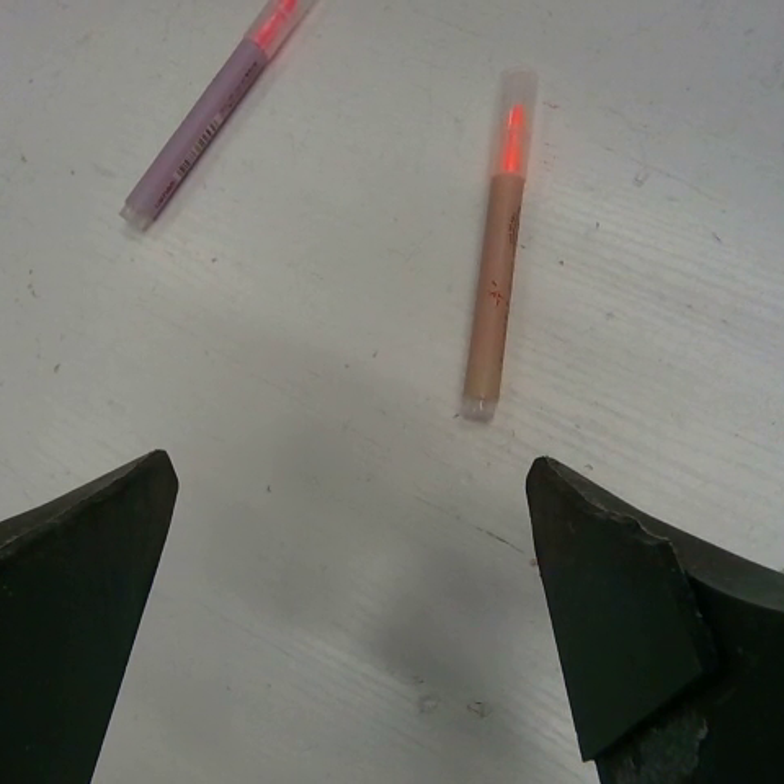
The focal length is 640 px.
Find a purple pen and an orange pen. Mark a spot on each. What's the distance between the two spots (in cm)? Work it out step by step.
Purple pen: pixel (159, 188), depth ≈ 23.4 cm
Orange pen: pixel (515, 118), depth ≈ 21.6 cm
Gap across the image ≈ 12.8 cm
Depth gap = 23.4 - 21.6 = 1.8 cm
Straight-line distance = sqrt(gap across the image^2 + depth gap^2) = sqrt(12.8^2 + 1.8^2) = 12.9 cm
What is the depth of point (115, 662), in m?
0.119
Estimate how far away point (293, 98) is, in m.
0.240
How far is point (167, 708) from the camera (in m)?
0.213
